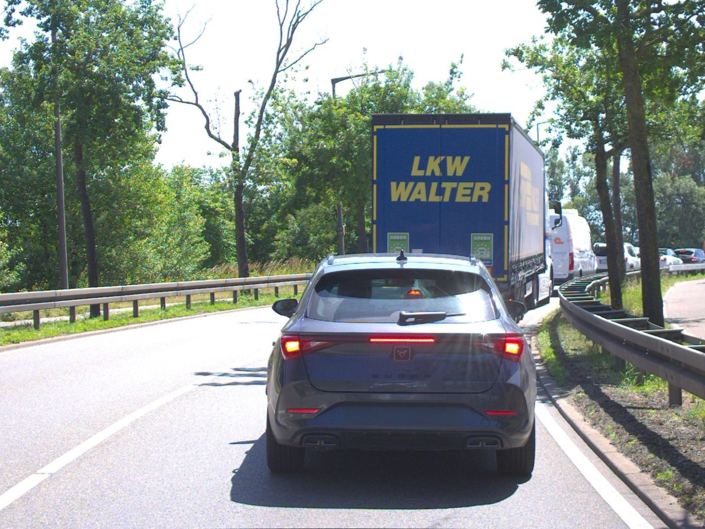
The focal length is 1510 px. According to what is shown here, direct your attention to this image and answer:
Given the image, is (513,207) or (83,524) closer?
(83,524)

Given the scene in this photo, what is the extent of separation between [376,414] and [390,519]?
751mm

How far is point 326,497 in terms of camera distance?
30.0 ft

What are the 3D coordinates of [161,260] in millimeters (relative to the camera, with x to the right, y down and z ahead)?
(-5992, -134, 47313)

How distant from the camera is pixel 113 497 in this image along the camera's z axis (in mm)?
9051

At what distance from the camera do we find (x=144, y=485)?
954 cm

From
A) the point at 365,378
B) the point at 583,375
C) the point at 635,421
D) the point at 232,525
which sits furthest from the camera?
the point at 583,375

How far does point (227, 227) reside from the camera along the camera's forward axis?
63.7m

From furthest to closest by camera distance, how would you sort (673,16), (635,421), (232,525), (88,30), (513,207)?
(88,30) → (513,207) → (673,16) → (635,421) → (232,525)

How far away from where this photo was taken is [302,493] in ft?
30.3

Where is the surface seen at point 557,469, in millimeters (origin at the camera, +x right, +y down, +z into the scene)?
(1393, 1385, 10313)

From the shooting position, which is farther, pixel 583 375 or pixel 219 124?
pixel 219 124

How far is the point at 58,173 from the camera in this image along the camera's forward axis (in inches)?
1720

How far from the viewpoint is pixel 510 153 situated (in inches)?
1085

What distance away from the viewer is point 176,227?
5014cm

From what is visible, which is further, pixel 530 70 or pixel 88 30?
pixel 88 30

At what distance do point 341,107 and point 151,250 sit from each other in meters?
9.31

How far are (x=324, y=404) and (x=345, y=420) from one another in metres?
0.15

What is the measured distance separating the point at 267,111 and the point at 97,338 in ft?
60.9

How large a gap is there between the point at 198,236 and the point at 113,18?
22.9 metres

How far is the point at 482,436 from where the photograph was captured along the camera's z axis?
8.78 metres

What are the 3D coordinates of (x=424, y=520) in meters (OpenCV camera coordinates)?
(0.40, 1.41, 8.37)

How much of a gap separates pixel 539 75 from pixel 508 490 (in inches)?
743
